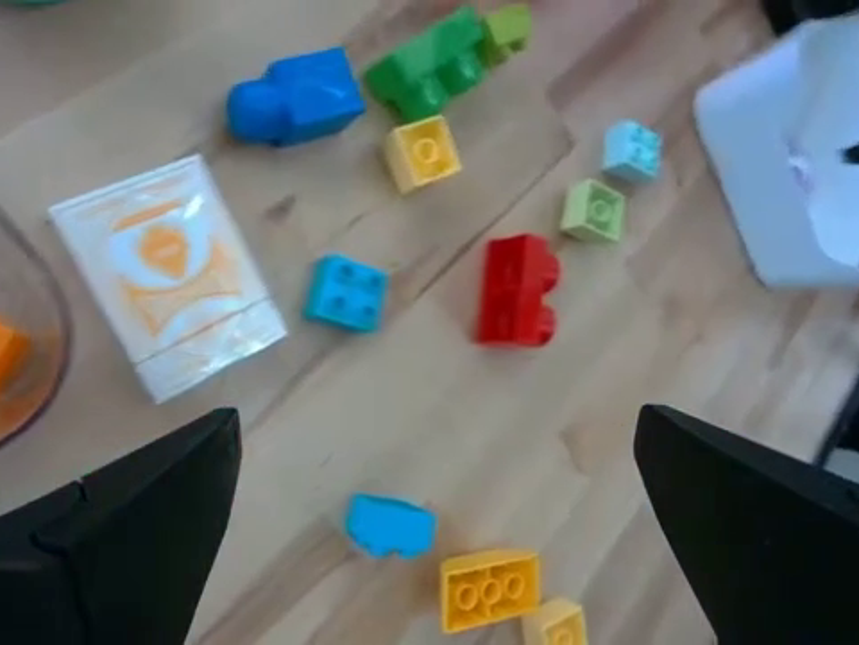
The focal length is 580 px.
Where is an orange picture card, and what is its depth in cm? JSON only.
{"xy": [167, 275], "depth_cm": 24.8}
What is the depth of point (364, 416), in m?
0.31
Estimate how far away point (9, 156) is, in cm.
24.0
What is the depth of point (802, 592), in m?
0.07
